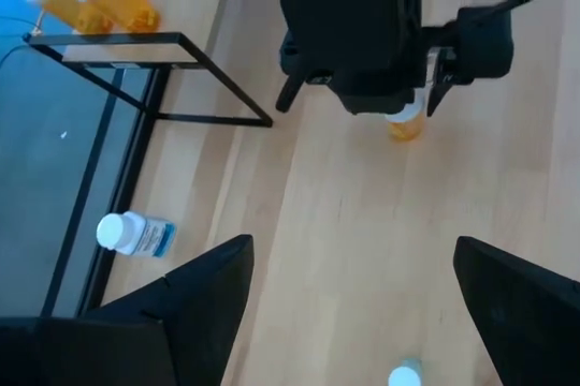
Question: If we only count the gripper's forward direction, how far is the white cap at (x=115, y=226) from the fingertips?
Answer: Approximately 26.7 centimetres.

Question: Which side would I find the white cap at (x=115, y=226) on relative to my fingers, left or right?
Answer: From what I can see, left.

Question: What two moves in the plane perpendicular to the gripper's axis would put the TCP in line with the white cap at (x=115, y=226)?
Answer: You'd move 25.1 centimetres to the left and 11.5 centimetres down.

